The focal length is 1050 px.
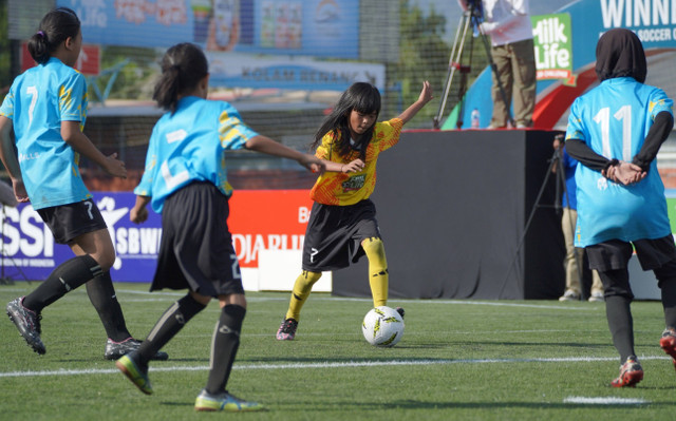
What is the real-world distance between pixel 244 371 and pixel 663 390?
2.29m

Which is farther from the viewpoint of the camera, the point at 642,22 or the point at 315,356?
the point at 642,22

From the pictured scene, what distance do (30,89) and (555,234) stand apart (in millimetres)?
8316

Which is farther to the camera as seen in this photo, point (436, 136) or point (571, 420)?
point (436, 136)

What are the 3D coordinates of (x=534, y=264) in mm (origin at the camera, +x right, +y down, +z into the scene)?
(2438, 667, 13055)

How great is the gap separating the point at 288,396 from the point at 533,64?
898 centimetres

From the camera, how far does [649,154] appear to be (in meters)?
5.48

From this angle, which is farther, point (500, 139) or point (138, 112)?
point (138, 112)

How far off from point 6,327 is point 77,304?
3132mm

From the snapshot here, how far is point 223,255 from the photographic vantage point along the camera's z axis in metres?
4.80

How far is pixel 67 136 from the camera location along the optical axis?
6145 mm

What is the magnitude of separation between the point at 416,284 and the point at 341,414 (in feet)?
29.5

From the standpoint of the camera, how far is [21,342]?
298 inches

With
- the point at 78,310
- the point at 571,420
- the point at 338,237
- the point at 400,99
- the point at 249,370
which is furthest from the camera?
the point at 400,99

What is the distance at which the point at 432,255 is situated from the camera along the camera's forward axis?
13.5 meters

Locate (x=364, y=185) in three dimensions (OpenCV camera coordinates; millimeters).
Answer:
(208, -196, 8156)

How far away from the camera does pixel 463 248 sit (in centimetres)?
1331

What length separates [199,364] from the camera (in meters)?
6.36

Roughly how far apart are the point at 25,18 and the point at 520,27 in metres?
27.0

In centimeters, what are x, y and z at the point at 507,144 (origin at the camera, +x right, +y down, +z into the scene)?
(210, -82, 1307)

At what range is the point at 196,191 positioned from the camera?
4.81 m

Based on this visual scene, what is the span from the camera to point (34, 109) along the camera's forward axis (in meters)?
6.44

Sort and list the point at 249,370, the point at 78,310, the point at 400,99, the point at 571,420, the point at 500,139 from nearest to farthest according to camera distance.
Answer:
1. the point at 571,420
2. the point at 249,370
3. the point at 78,310
4. the point at 500,139
5. the point at 400,99
